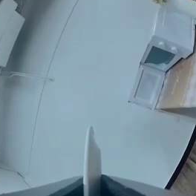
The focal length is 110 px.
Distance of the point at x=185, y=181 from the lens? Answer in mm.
878 mm
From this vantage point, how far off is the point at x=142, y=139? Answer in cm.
119.7 cm
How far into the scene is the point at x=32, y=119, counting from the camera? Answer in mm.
1491 mm
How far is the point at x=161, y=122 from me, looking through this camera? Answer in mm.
1181 mm
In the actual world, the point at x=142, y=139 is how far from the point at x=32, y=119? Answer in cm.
154.5 cm
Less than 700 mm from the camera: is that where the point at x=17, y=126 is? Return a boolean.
false
